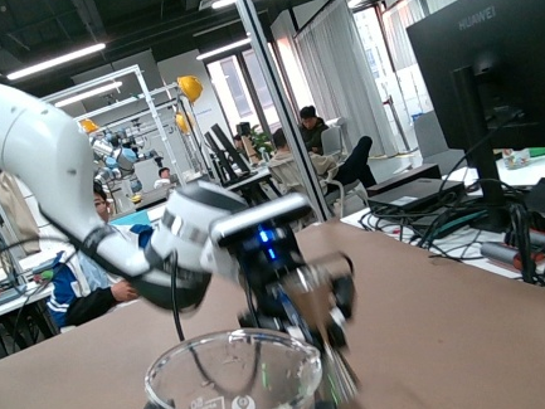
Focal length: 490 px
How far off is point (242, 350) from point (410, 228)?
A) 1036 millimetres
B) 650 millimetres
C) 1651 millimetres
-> A
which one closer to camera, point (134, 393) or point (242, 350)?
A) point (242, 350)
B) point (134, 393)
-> A
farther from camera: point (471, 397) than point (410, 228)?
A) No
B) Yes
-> A
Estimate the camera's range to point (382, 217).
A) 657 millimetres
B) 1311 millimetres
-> B
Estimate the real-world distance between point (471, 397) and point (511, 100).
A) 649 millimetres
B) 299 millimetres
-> A
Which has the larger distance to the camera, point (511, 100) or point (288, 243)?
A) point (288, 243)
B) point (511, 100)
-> B
